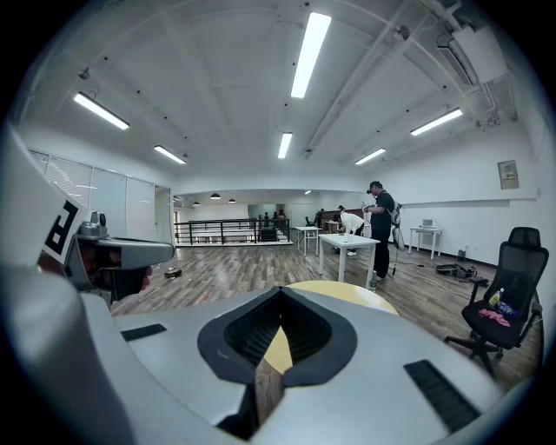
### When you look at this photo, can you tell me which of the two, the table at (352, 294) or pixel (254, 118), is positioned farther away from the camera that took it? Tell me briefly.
Between the table at (352, 294) and pixel (254, 118), the object deeper in the scene is pixel (254, 118).

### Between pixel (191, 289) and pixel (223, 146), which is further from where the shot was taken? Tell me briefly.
Measured from the camera, the farther of pixel (223, 146) and pixel (191, 289) is pixel (223, 146).

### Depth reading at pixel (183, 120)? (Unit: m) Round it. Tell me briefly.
The distance from the camera to pixel (183, 120) is 2.3 m.

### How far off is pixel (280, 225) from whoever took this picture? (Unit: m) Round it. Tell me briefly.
Measured from the camera, pixel (280, 225) is 5.4 m away.

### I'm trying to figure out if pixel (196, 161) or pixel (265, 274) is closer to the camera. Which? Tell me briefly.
Of pixel (196, 161) and pixel (265, 274), nearest the camera position is pixel (265, 274).

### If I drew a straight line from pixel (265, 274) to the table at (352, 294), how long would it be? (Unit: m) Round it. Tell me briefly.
The straight-line distance between pixel (265, 274) and the table at (352, 294) is 2.1 m.

